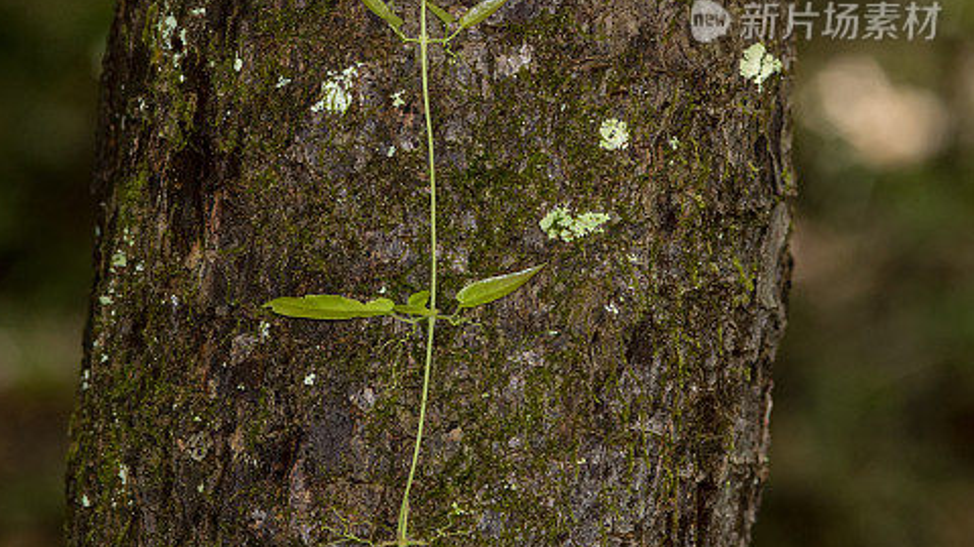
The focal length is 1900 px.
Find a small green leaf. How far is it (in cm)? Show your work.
Position in the image: (328, 308)
Edges: (263, 306), (393, 308)
Apparent span = √((393 - 263)² + (308 - 306)²) = 130 px
Real span ≈ 4.9 cm
Depth = focal length · real span / apparent span = 1900 · 4.9 / 130 = 71.6 cm
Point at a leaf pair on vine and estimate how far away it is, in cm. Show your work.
Position in the image: (399, 310)
Edges: (265, 308), (543, 267)
Apparent span = √((543 - 265)² + (308 - 267)²) = 281 px
Real span ≈ 10.5 cm
Depth = focal length · real span / apparent span = 1900 · 10.5 / 281 = 71.0 cm
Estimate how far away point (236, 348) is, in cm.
72.9
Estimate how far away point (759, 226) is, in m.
0.756
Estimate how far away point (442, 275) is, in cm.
71.4
